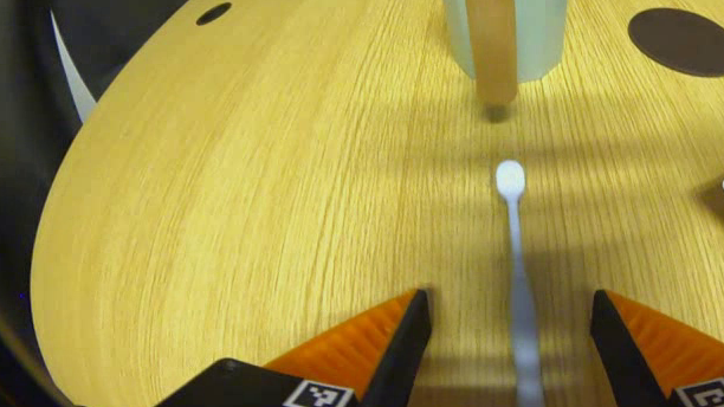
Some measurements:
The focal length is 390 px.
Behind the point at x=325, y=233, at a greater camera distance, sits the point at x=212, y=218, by 38 mm.
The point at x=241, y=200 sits 237 mm from the camera.
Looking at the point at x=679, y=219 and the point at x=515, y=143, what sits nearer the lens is the point at x=679, y=219.
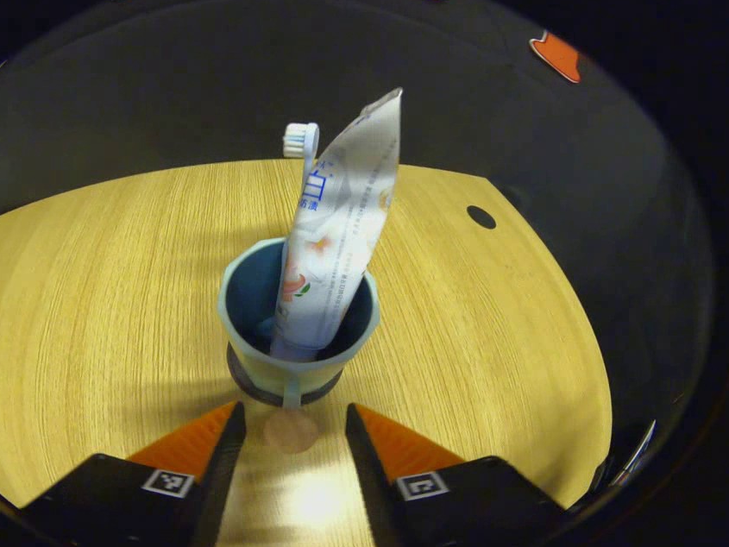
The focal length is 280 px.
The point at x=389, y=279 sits 307 mm from the camera.
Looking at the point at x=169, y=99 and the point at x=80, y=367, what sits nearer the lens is the point at x=80, y=367.
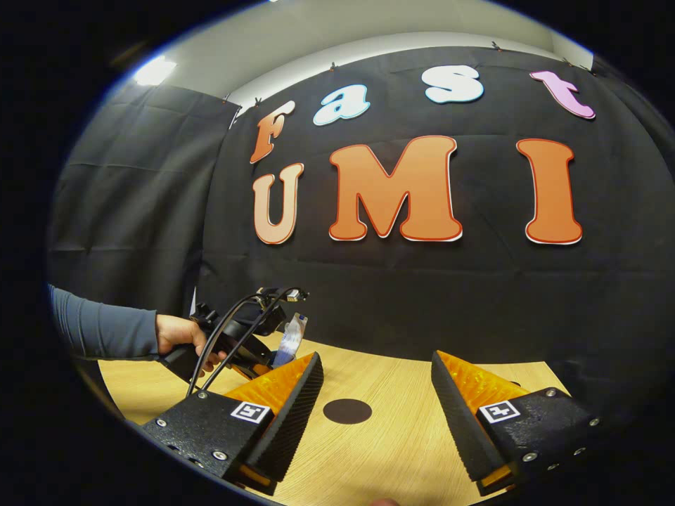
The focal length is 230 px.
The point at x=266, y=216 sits 810 mm from the camera.
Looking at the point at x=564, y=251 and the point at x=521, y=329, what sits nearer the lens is the point at x=564, y=251.
